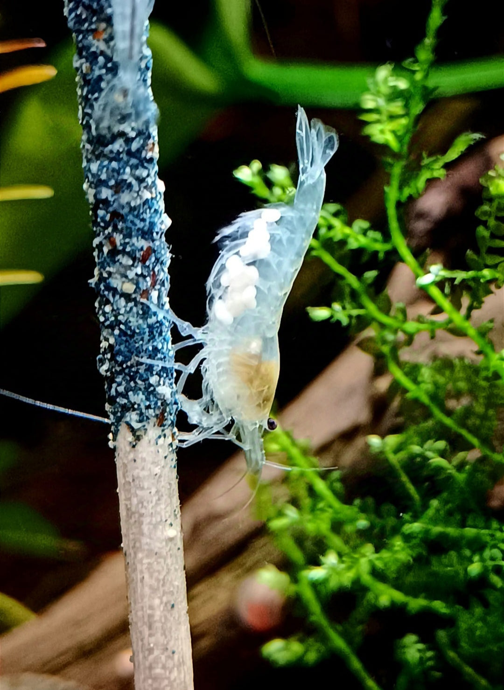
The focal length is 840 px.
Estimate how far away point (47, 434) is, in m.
0.062
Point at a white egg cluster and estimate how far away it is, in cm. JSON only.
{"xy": [242, 272], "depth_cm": 5.4}
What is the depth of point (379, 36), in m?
0.057
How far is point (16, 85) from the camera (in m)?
0.057
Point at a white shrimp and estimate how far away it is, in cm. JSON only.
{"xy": [252, 308], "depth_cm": 5.5}
